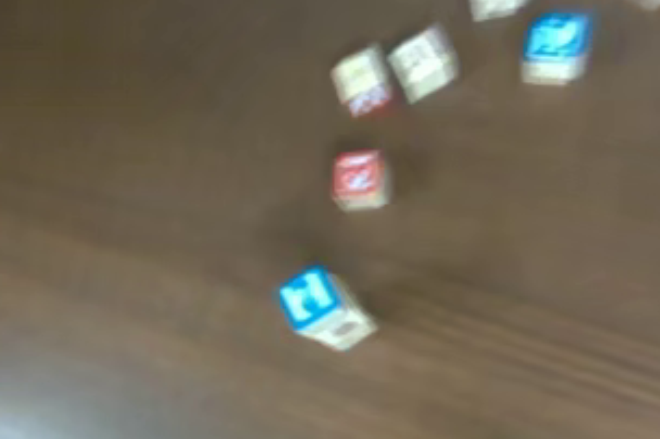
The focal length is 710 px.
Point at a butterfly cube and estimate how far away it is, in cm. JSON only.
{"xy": [326, 316], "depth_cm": 40.4}
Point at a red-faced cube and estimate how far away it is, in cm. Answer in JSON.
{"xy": [359, 168], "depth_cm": 48.9}
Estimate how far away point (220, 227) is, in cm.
55.2
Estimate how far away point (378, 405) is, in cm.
47.2
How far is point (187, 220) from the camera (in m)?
0.563
